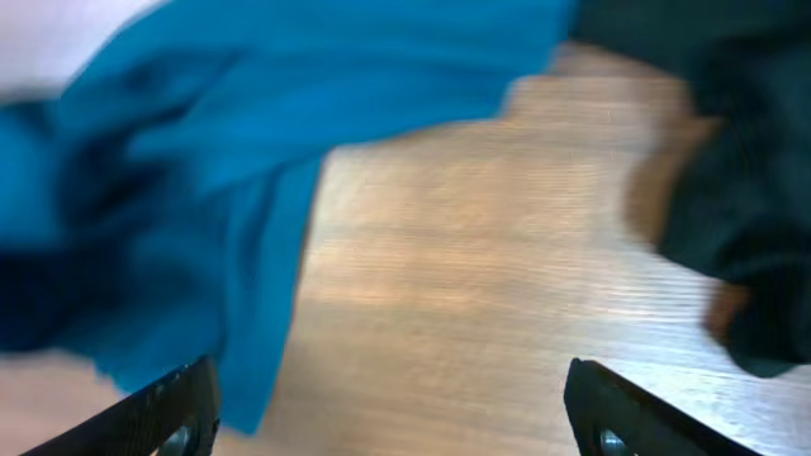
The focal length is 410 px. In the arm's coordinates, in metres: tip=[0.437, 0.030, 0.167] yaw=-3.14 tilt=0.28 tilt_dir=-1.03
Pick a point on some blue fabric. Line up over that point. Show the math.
Blue fabric: pixel (161, 164)
Spot straight below the gripper: (443, 230)
Error right in the picture ≈ -0.200 m
Error up in the picture ≈ 0.041 m
Picture right, in the arm's axes = (cos(yaw), sin(yaw)) = (cos(-3.14), sin(-3.14)) = (-1.000, -0.002)
Picture up, in the arm's axes = (-sin(yaw), cos(yaw)) = (0.002, -1.000)
Move = error right × picture right + error up × picture up = -0.200 × (-1.000, -0.002) + 0.041 × (0.002, -1.000) = (0.200, -0.041) m
New position = tip + move = (0.437, 0.030) + (0.200, -0.041) = (0.637, -0.011) m
Length of the move = √(0.200² + (-0.041)²) = 0.204 m
Lined up before the move (within 0.02 m)? 0.204 ≥ 0.02, so no
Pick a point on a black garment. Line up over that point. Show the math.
Black garment: pixel (727, 43)
Spot straight below the gripper: (443, 230)
Error right in the picture ≈ 0.129 m
Error up in the picture ≈ 0.101 m
Picture right, in the arm's axes = (cos(yaw), sin(yaw)) = (cos(-3.14), sin(-3.14)) = (-1.000, -0.002)
Picture up, in the arm's axes = (-sin(yaw), cos(yaw)) = (0.002, -1.000)
Move = error right × picture right + error up × picture up = 0.129 × (-1.000, -0.002) + 0.101 × (0.002, -1.000) = (-0.129, -0.101) m
New position = tip + move = (0.437, 0.030) + (-0.129, -0.101) = (0.308, -0.071) m
Length of the move = √((-0.129)² + (-0.101)²) = 0.164 m
Lined up before the move (within 0.02 m)? 0.164 ≥ 0.02, so no
